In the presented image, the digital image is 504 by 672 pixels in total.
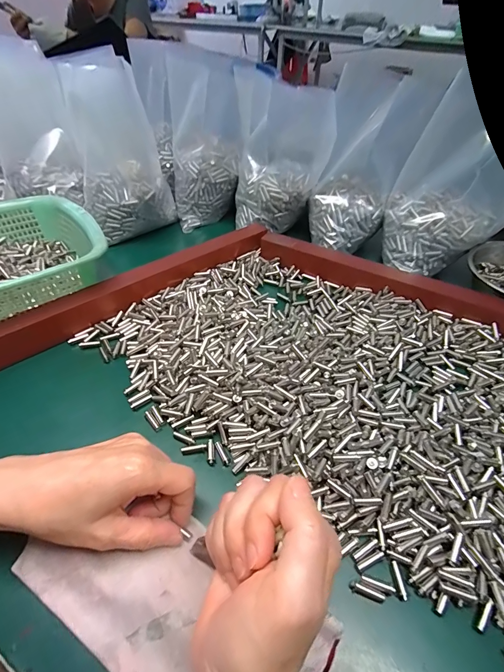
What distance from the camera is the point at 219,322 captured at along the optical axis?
0.361 metres

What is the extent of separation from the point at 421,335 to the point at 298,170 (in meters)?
0.293

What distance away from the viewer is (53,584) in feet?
0.689

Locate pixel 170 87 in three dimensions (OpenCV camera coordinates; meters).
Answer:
(-0.126, -0.385, 0.509)

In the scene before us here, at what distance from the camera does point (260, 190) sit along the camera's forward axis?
1.591 ft

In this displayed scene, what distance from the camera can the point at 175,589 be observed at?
0.207 m

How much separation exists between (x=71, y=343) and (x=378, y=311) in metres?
0.352

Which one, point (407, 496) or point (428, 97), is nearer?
point (407, 496)

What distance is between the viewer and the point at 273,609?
125mm

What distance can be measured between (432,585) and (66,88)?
0.640 metres

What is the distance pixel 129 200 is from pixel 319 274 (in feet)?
0.951

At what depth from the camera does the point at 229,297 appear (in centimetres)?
40.0

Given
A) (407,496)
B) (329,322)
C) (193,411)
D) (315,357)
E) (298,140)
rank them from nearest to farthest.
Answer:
1. (407,496)
2. (193,411)
3. (315,357)
4. (329,322)
5. (298,140)

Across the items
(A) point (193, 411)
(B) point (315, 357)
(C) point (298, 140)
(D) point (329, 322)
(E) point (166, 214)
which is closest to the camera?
(A) point (193, 411)

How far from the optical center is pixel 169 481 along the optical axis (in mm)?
211

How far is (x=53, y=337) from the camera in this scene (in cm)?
35.2

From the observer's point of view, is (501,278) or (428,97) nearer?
(428,97)

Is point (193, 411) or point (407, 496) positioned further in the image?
point (193, 411)

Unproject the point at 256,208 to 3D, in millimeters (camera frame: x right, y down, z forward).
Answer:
(6, -193, 497)

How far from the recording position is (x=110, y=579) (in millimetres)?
209

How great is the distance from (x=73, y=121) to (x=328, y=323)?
0.452 m

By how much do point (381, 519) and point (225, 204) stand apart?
1.619 feet

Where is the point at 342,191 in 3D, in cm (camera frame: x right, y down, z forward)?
(12.8, -20.3, 46.3)
